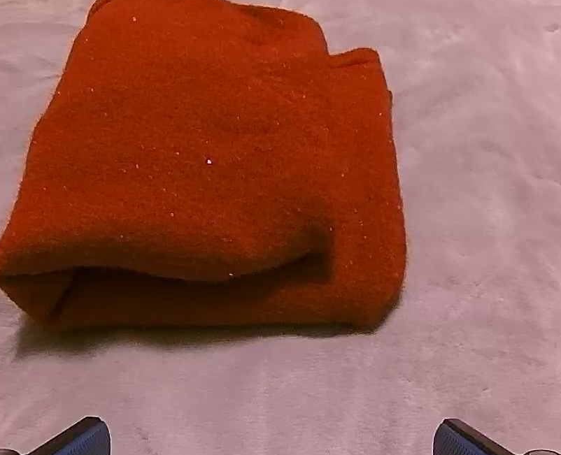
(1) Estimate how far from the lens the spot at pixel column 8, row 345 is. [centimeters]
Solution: approx. 28.3 cm
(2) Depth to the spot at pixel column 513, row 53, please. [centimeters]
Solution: approx. 50.3 cm
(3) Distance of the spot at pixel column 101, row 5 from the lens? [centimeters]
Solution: approx. 39.5 cm
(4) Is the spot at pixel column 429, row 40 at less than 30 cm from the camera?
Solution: no
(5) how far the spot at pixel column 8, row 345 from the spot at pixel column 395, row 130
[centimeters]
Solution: approx. 32.2 cm
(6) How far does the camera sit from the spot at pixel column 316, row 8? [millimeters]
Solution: approx. 575 mm
